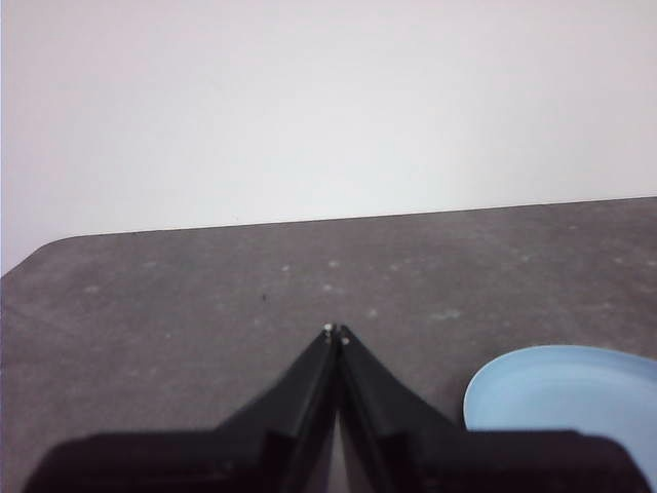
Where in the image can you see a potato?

There isn't a potato in this view.

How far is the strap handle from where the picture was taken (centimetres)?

I can't find the strap handle in this picture.

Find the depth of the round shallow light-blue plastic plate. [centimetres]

36.6 cm.

